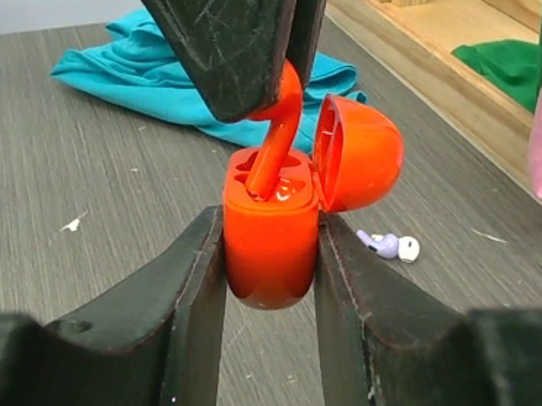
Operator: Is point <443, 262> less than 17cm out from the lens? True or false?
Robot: false
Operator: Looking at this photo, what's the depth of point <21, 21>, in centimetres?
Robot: Around 65.7cm.
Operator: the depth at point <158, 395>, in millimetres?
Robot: 68mm or so.
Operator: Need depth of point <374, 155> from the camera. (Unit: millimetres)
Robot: It's 115mm away.
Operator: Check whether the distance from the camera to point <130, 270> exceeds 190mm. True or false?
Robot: true
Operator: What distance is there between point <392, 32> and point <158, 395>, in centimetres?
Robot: Best guess: 54.6cm.
